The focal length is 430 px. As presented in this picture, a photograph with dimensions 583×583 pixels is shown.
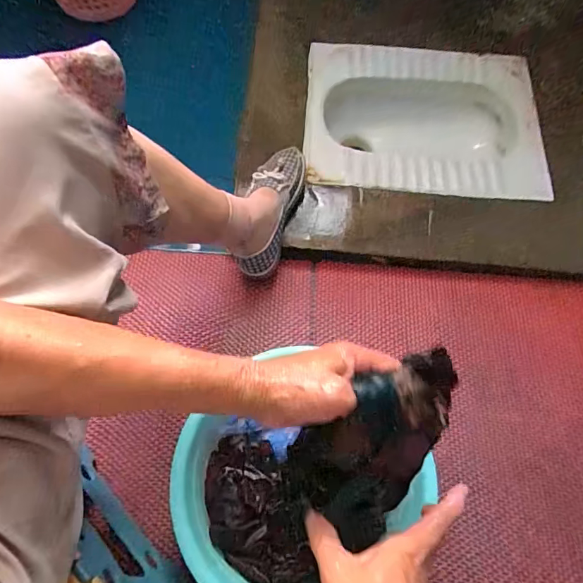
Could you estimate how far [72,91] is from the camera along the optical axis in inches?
13.58

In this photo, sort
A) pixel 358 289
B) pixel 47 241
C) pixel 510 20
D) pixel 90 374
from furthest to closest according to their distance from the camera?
pixel 510 20 > pixel 358 289 > pixel 47 241 > pixel 90 374

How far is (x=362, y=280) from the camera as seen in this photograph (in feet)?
2.525

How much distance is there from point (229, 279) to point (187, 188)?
27.2 centimetres

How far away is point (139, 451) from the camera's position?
2.159ft

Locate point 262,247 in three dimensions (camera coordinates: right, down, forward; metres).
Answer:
(-0.046, -0.071, 0.680)

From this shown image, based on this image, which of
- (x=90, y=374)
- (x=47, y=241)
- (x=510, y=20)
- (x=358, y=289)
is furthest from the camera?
(x=510, y=20)

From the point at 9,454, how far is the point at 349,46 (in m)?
0.963

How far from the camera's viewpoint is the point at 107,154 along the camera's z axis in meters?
0.382

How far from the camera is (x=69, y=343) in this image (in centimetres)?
28.7

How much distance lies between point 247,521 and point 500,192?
2.373 ft

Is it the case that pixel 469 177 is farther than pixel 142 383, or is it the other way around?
pixel 469 177

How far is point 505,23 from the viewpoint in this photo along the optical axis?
2.855ft

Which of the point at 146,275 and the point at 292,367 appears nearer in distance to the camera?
the point at 292,367

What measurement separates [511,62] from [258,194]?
642mm

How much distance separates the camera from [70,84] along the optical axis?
0.343 metres

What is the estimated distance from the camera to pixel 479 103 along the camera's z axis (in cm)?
87.4

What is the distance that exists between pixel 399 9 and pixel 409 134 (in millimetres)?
239

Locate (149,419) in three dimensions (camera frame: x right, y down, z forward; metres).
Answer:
(-0.225, 0.203, 0.672)

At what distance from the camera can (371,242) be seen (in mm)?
761

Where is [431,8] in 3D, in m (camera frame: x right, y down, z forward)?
(0.276, -0.560, 0.840)

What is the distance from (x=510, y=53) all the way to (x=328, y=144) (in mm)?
474
